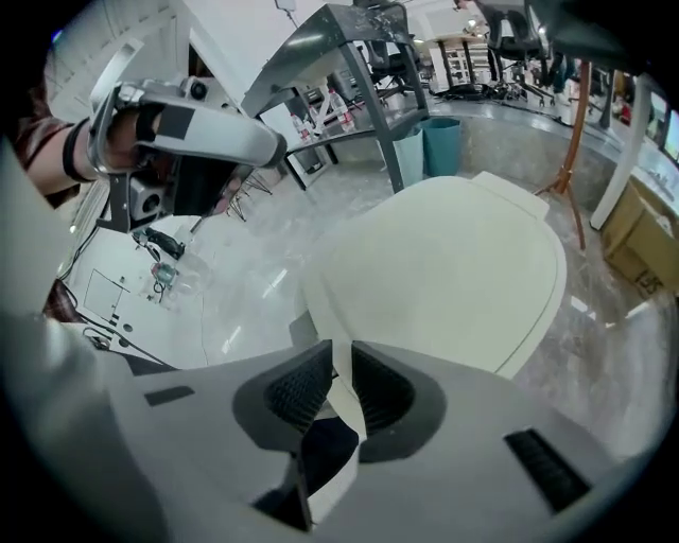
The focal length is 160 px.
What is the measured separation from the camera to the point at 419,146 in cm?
60.9

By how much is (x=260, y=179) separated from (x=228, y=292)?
1.773 meters

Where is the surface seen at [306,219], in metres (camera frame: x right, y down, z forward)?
(-0.248, -0.324, 1.075)

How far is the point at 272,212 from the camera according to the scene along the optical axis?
1.403 meters

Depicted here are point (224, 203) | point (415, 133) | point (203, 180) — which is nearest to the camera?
point (203, 180)

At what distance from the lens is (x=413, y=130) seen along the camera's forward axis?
0.612m

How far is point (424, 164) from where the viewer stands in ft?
2.469

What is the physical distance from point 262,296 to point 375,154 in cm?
130.1

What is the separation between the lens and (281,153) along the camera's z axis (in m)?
0.084

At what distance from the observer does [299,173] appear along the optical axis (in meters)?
1.677

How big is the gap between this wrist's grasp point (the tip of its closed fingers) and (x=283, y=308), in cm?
69.5

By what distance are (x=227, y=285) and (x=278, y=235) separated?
0.544m

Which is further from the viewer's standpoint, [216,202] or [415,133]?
[415,133]

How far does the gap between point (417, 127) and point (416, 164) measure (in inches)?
7.94

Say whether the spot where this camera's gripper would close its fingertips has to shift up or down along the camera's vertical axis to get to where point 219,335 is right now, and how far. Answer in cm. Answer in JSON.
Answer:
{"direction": "down", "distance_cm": 38.4}

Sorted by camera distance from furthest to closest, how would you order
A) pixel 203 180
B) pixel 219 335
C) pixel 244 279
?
pixel 244 279 → pixel 219 335 → pixel 203 180

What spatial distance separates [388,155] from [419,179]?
0.285 meters

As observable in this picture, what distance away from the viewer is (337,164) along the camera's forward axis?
55.77 inches

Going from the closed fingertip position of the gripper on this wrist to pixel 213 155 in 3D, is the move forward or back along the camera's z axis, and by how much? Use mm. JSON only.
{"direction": "back", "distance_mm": 42}

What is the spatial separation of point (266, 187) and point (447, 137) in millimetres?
2176

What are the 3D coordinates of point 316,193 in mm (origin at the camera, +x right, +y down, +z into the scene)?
(-206, -592, 1241)

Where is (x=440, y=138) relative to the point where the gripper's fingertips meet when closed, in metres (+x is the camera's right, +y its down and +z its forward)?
(0.474, -0.654, 0.458)

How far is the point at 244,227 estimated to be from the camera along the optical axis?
1.523 metres

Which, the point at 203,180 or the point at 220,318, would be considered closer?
the point at 203,180

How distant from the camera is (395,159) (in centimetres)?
59.6

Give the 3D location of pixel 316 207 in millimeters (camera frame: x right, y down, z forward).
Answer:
(-181, -421, 1110)
